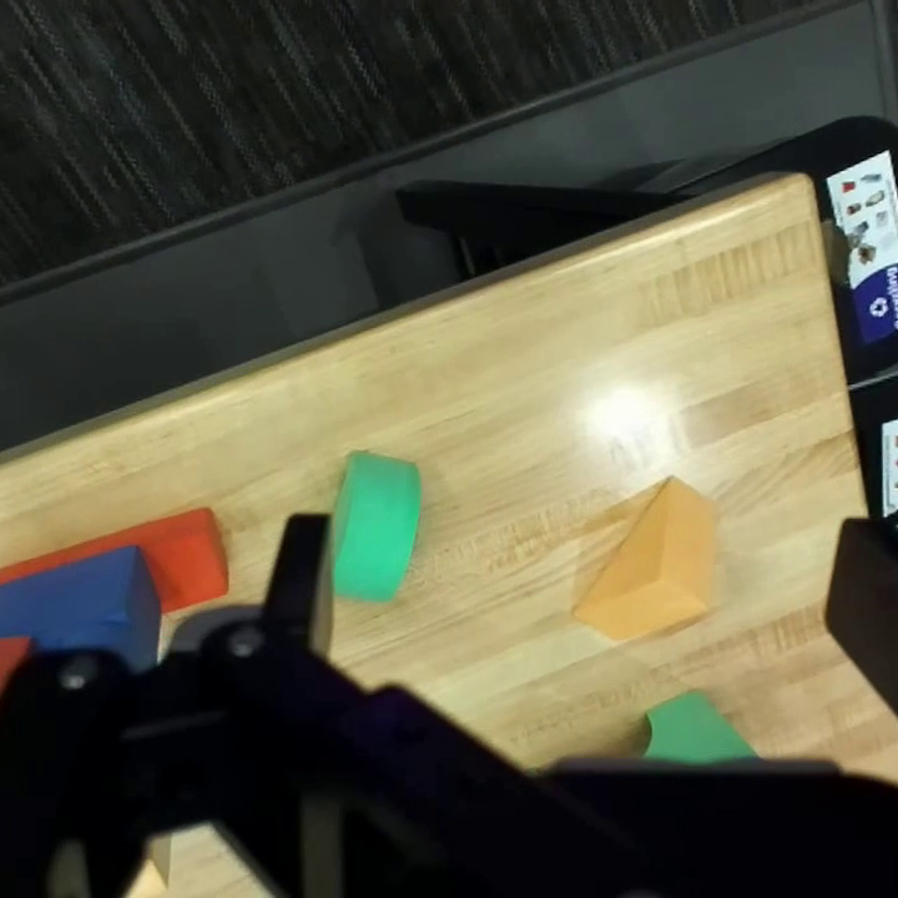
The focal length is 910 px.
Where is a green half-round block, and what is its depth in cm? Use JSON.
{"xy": [379, 530], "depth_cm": 47.0}
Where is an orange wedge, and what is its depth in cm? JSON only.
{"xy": [662, 569], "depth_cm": 49.5}
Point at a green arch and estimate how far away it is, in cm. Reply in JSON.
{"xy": [694, 729], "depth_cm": 55.0}
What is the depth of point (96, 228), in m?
1.38
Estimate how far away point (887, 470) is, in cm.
112.8
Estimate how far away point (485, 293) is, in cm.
48.5
